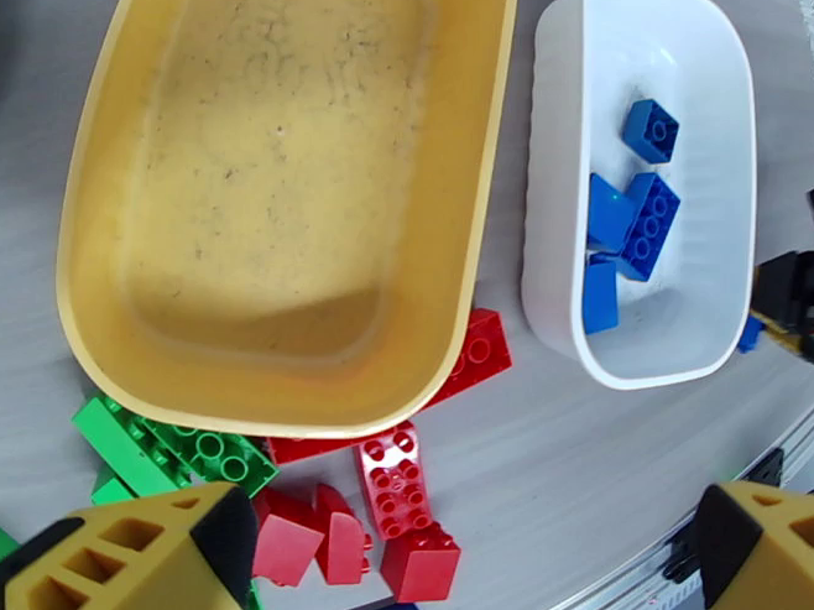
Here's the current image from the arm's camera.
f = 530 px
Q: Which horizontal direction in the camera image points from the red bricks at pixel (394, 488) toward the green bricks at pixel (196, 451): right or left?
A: left
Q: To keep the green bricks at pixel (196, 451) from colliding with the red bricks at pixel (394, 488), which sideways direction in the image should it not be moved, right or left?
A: right
